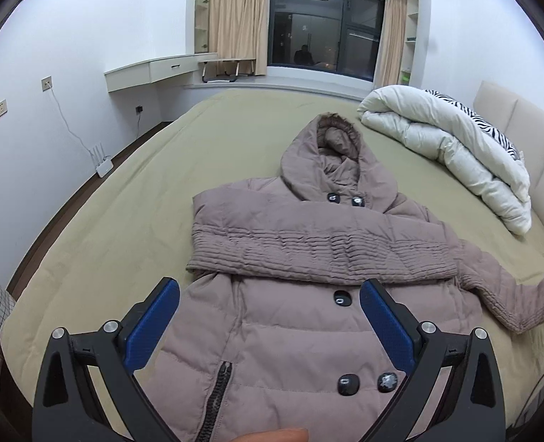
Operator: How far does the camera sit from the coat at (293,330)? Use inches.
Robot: 7.5 inches
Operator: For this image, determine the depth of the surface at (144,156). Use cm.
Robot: 54.6 centimetres
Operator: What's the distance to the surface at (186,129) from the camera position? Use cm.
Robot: 72.3 centimetres
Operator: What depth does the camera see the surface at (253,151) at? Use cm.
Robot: 57.2 centimetres
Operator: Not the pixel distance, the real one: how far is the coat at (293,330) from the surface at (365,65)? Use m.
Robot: 3.825 metres
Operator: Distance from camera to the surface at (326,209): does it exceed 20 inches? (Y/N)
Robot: N
